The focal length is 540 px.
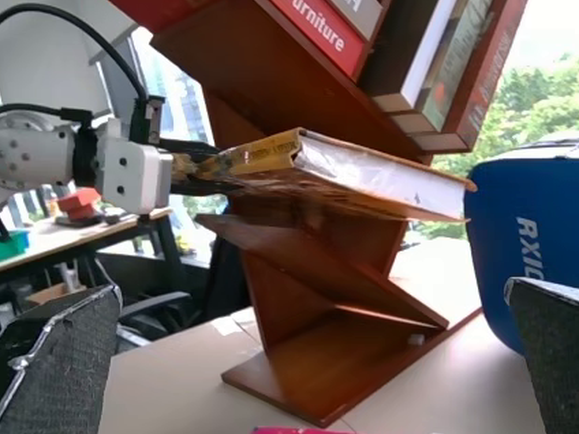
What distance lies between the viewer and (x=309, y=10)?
17.29 inches

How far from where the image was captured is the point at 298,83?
48.9cm

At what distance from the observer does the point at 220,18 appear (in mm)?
439

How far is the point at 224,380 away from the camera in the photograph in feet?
1.88

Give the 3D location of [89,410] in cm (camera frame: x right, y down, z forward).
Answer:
(-3.2, 3.1, 8.3)

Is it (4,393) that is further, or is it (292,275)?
(292,275)

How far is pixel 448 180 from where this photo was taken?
0.39 metres

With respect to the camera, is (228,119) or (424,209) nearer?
(424,209)

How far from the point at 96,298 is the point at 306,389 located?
44.6 cm

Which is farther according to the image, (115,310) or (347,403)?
(347,403)

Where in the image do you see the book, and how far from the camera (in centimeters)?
[350,171], 32.5 centimeters

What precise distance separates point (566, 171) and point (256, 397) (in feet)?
1.12

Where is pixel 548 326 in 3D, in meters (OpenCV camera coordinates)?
(0.042, 0.018, 0.089)

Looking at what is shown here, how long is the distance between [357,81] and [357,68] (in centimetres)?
1.0

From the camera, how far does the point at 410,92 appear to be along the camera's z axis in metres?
0.47

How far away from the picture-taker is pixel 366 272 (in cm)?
47.8

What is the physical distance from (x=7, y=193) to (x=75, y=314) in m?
0.36

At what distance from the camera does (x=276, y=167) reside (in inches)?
12.28
